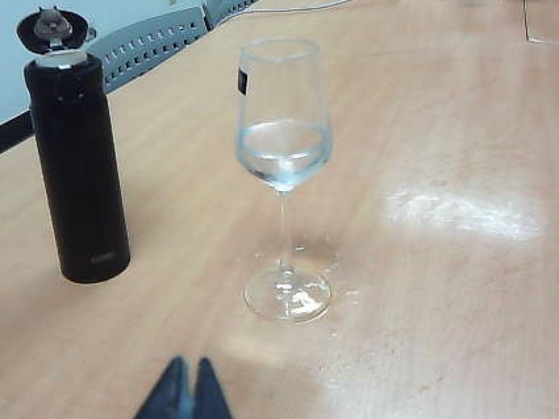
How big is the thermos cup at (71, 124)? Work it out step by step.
Real size ≈ 25.7 cm
Edges: (52, 7), (98, 282)
Size in pixels = √((98 - 52)² + (282 - 7)²) = 279 px
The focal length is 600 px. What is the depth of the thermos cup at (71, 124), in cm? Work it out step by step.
Distance from the camera = focal length · real size / size in pixels = 600 · 25.7 / 279 = 55.3 cm
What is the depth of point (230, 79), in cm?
110.1
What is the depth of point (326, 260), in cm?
57.5
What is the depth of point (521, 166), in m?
0.727
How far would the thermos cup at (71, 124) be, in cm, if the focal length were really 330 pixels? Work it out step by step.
Distance from the camera = focal length · real size / size in pixels = 330 · 25.7 / 279 = 30.4 cm
